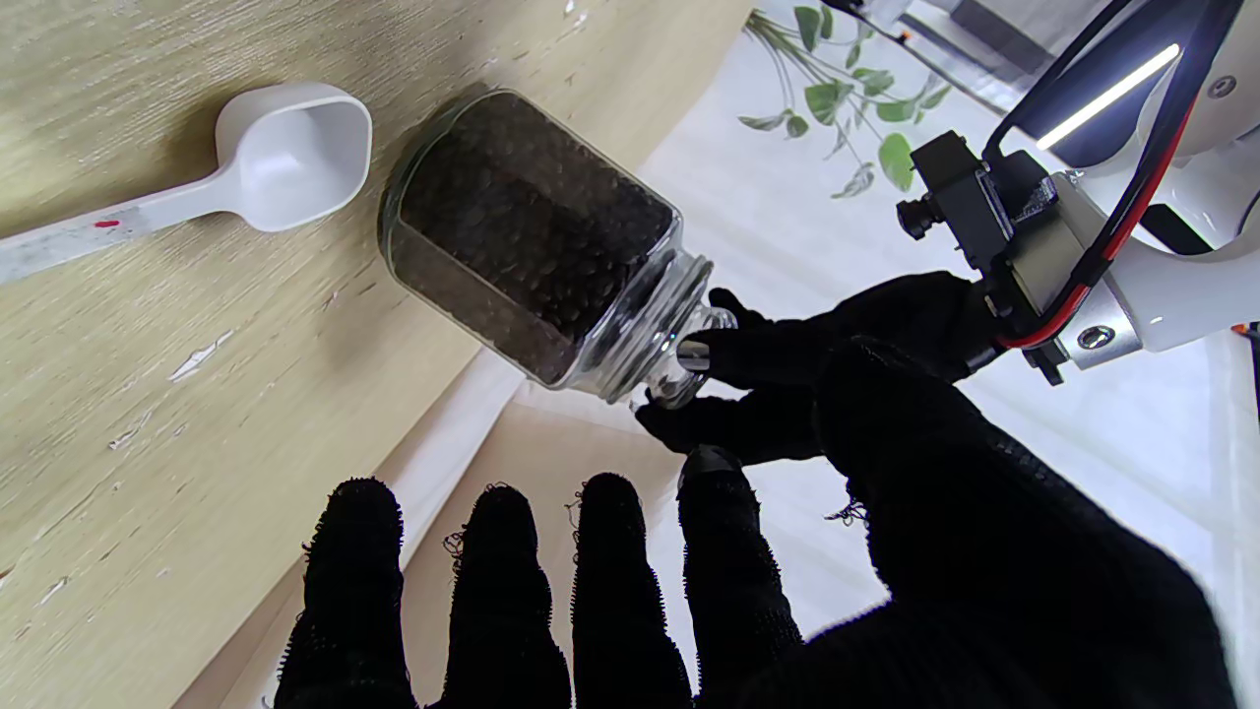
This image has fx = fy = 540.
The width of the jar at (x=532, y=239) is 0.109 m.
